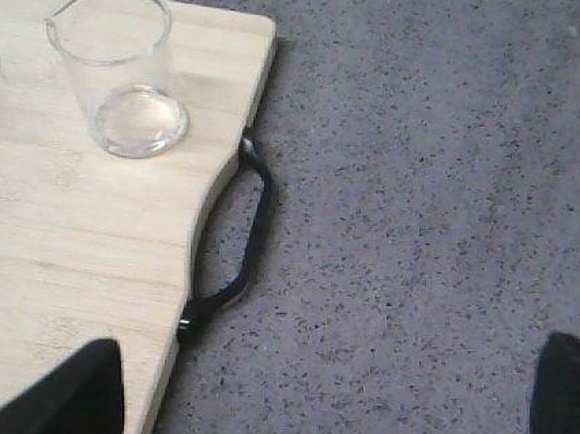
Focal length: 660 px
the black handle distance (gripper tips) (cm): 16
